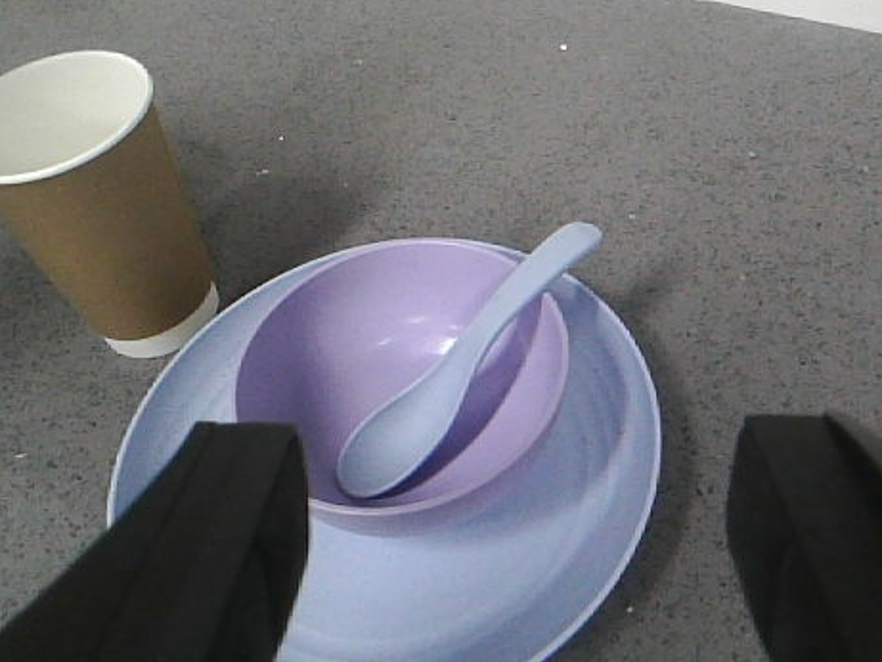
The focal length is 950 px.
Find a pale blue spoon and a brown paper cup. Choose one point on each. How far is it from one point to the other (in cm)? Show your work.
Pale blue spoon: pixel (460, 360), depth ~ 40.1 cm
Brown paper cup: pixel (77, 196), depth ~ 39.1 cm
Difference across the image ~ 17.1 cm
Depth difference = 40.1 - 39.1 = 1.0 cm
Distance = sqrt(difference across the image**2 + depth difference**2) = sqrt(17.1**2 + 1.0**2) = 17.1 cm
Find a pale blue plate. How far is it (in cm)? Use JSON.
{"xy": [573, 475], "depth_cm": 39.1}
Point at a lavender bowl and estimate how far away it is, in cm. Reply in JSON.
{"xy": [316, 353], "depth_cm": 42.2}
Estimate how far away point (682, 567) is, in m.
0.369
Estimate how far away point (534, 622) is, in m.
0.344
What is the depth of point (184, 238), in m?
0.453
